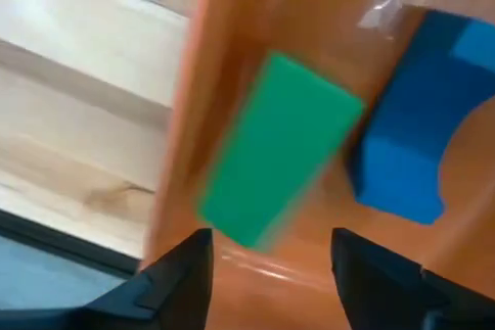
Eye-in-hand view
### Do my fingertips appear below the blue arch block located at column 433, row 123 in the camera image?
Yes.

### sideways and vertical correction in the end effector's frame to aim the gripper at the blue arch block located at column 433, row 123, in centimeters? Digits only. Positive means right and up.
(5.2, 3.6)

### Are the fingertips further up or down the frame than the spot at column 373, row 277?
Up.

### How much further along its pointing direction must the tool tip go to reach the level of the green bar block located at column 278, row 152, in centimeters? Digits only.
0.9

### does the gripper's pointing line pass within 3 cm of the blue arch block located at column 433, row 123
No.

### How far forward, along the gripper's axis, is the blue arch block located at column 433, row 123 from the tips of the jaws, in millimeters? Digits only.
16

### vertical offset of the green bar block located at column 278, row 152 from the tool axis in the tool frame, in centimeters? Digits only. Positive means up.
2.7

